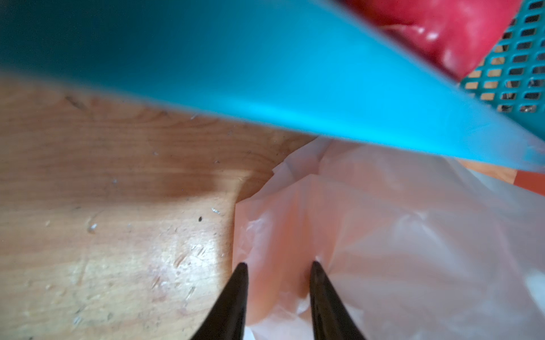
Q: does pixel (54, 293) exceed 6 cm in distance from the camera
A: Yes
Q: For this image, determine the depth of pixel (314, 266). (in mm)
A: Roughly 89 mm
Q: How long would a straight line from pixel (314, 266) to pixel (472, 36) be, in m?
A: Roughly 0.117 m
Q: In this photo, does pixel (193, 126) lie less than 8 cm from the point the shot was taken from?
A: No
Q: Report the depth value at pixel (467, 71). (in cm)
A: Roughly 9.1 cm
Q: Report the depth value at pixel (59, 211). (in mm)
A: Roughly 91 mm
